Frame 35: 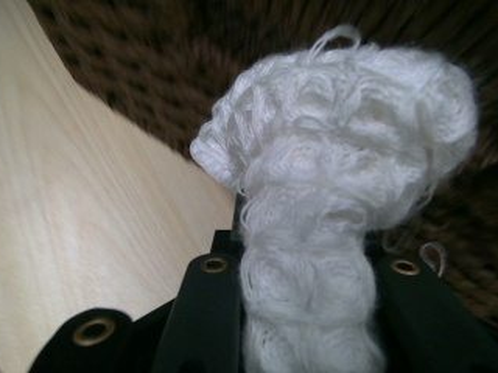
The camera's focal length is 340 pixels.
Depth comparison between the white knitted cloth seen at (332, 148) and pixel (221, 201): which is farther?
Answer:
It would be pixel (221, 201).
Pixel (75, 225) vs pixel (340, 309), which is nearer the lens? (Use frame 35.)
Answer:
Pretty sure it's pixel (340, 309).
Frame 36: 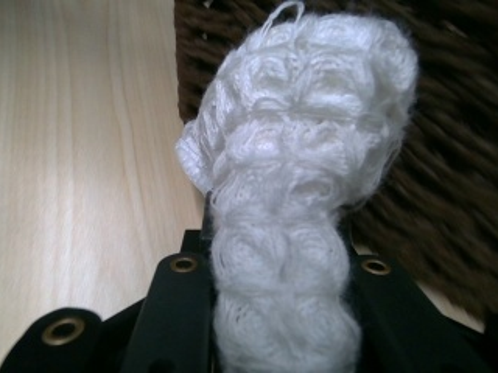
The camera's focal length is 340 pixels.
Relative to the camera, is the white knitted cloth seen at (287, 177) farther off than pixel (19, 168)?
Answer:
no
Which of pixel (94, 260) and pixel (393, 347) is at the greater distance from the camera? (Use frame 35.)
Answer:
Pixel (94, 260) is farther.
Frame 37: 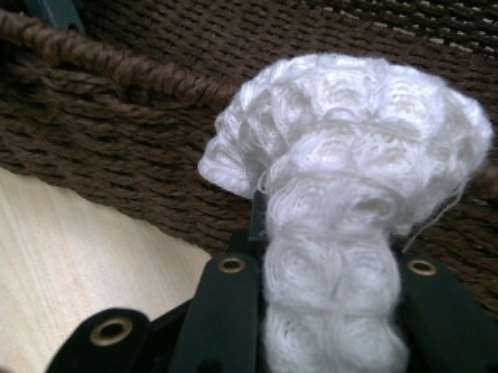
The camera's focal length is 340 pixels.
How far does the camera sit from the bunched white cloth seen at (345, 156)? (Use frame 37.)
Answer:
Close to 6.3 cm.
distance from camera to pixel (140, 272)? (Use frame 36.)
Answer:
11.6 cm, roughly.
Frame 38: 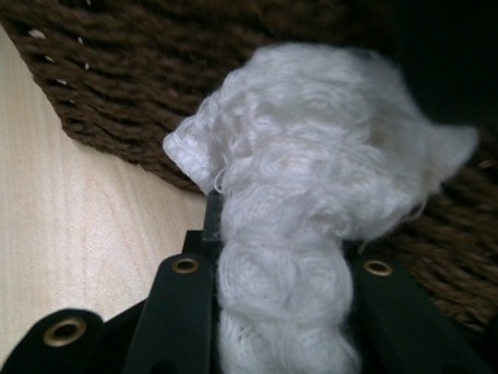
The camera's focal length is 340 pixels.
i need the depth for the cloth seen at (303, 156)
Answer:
About 6.7 cm.
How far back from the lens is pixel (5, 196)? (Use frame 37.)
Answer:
Estimated at 20.8 cm.
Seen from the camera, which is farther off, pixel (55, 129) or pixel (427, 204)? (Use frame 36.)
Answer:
It's pixel (55, 129).
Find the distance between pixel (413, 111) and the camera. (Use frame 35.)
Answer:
Depth: 6.0 cm.
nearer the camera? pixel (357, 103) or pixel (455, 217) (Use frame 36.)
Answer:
Pixel (357, 103) is closer.
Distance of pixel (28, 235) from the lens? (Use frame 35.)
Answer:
It's 14.1 cm away.
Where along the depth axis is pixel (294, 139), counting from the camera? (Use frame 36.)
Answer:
6.8 cm.
